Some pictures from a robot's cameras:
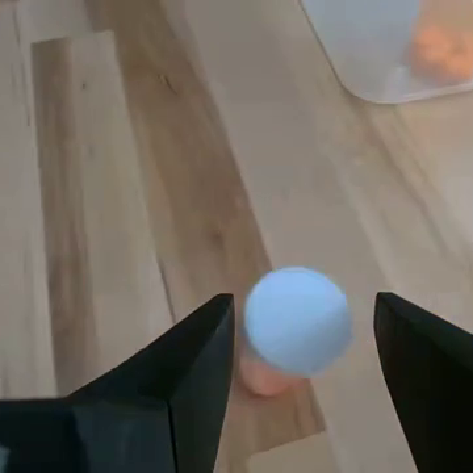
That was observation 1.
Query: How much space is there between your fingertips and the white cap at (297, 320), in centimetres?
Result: 1.1 cm.
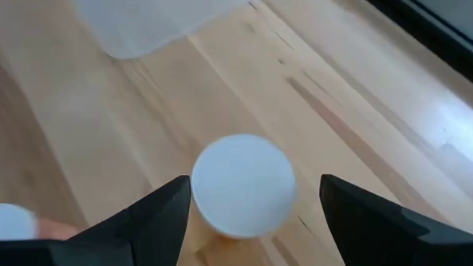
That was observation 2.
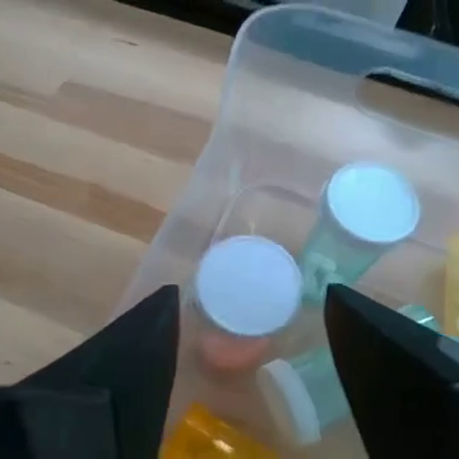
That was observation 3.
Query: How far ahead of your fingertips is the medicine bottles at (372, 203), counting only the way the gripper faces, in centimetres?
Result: 1.3 cm.
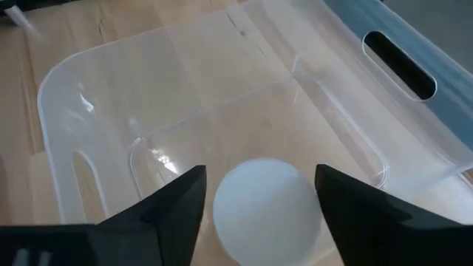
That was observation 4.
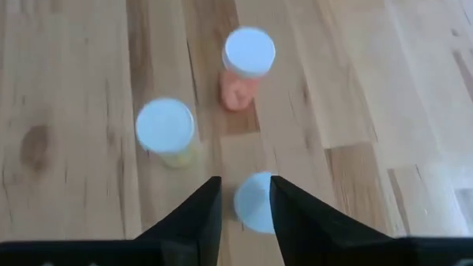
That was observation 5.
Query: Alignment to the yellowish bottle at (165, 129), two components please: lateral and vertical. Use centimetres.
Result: 3.8 cm to the left / 2.1 cm up.
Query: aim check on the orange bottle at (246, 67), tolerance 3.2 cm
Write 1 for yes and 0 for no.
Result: 0
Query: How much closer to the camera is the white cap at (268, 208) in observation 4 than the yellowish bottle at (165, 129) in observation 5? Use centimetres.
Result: 2.2 cm.
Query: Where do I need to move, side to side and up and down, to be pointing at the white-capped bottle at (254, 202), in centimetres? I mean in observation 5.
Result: 0.1 cm to the right / 0.7 cm down.
